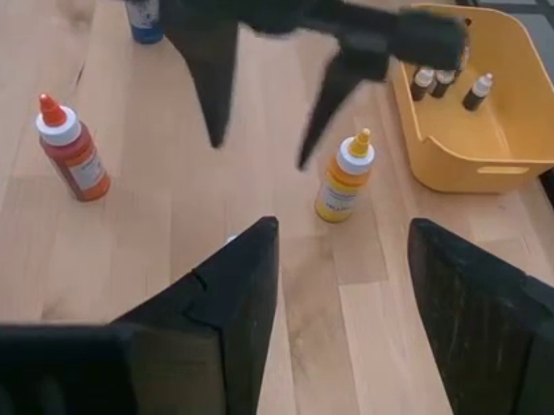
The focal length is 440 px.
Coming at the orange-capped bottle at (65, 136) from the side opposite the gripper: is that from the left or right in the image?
left
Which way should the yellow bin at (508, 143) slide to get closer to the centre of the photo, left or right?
left
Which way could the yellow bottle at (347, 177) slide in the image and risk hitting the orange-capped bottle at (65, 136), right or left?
left
